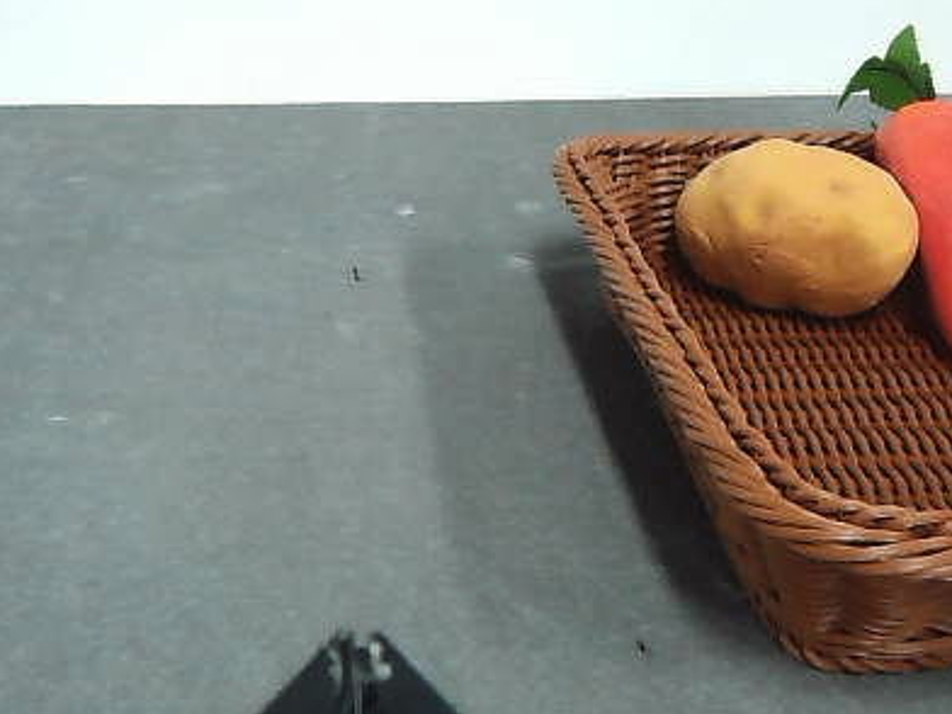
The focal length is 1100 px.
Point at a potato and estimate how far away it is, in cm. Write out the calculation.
Location: (790, 227)
Endpoints: (679, 205), (915, 249)
Size in the image = sqrt((915 - 679)**2 + (249 - 205)**2) = 240 px
Physical size ~ 8.7 cm
Depth = focal length * physical size / size in the image = 1100 * 8.7 / 240 = 39.9 cm
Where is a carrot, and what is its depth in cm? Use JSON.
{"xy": [931, 144], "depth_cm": 43.9}
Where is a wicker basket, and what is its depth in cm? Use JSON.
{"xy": [914, 520], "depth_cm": 24.0}
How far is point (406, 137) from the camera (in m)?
0.674
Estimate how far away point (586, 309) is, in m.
0.474
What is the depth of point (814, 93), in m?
0.767
